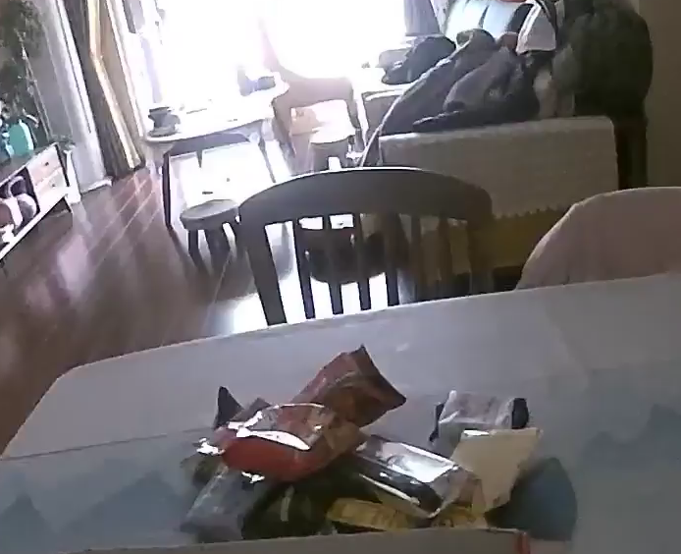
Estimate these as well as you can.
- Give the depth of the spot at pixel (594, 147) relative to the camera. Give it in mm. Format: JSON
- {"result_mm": 2082}
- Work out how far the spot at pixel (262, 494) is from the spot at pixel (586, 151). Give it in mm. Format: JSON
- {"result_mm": 1837}
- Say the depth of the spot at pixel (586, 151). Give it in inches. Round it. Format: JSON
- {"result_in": 82}
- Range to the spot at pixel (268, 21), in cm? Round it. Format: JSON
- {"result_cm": 472}
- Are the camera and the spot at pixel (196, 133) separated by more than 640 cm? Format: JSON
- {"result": false}
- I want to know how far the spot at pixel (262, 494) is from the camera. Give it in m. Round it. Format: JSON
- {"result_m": 0.52}
